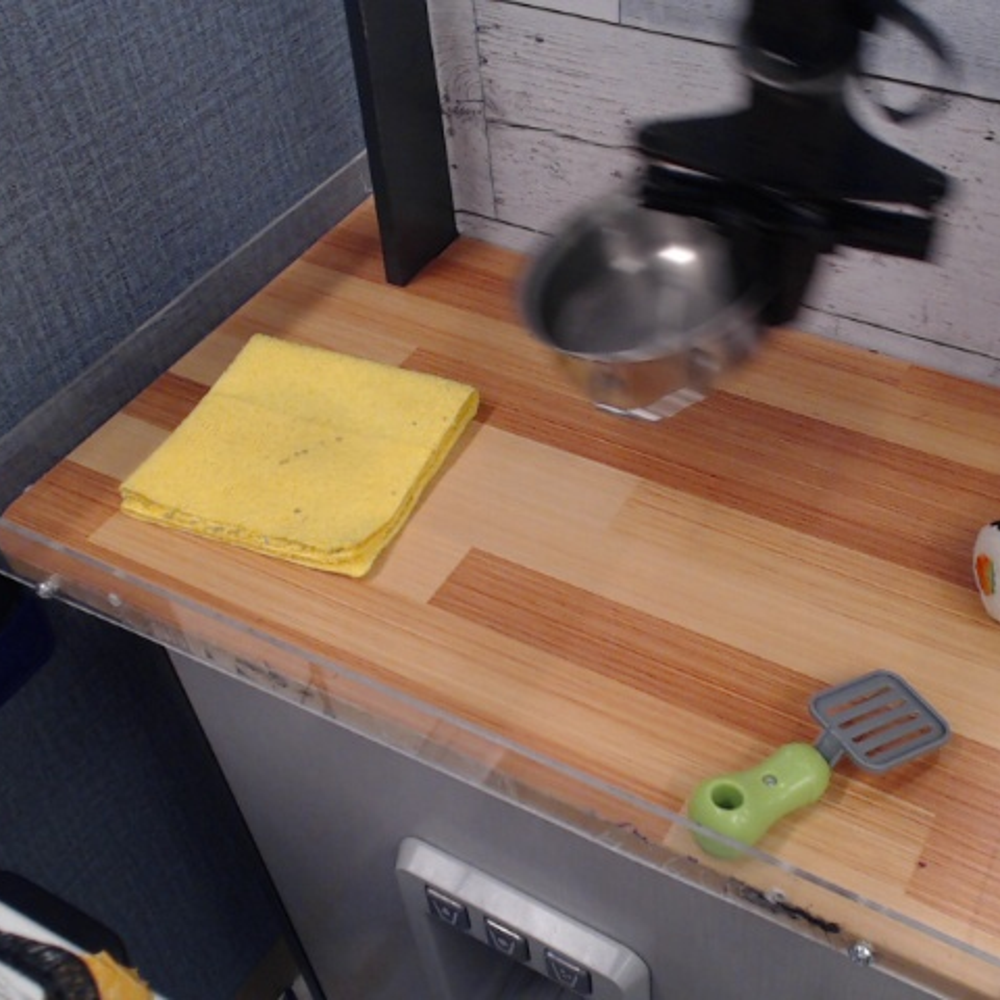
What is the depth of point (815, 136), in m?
0.381
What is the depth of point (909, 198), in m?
0.396
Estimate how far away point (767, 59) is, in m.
0.362
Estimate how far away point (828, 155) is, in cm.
38.7
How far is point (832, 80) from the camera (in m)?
0.358
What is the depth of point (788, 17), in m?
0.350
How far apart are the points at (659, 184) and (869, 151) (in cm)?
7.0
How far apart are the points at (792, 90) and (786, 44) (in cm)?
1.3
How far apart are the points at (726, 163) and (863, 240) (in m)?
0.053
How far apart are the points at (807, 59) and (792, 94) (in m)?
0.010
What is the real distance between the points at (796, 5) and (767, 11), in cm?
1.1
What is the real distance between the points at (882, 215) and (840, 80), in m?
0.068
